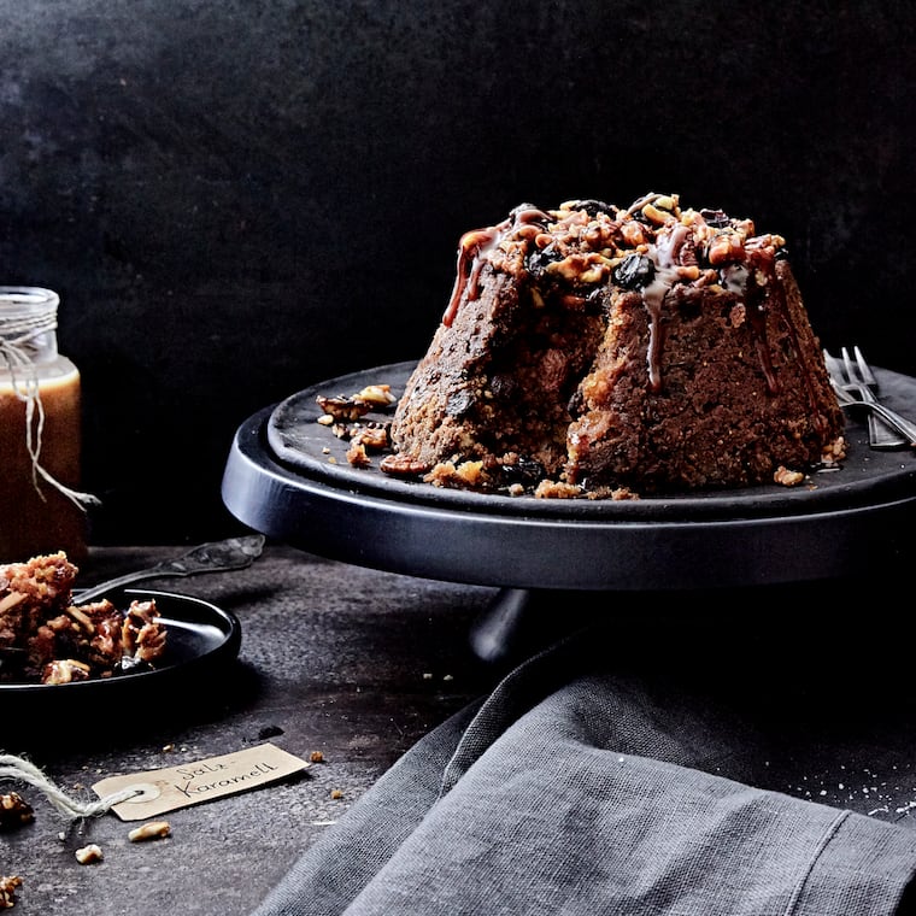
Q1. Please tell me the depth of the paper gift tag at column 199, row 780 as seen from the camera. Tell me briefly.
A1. Roughly 725mm from the viewpoint.

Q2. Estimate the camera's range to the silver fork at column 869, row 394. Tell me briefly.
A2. It's 854mm away.

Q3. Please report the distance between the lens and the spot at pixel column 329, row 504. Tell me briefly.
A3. 741mm or so.

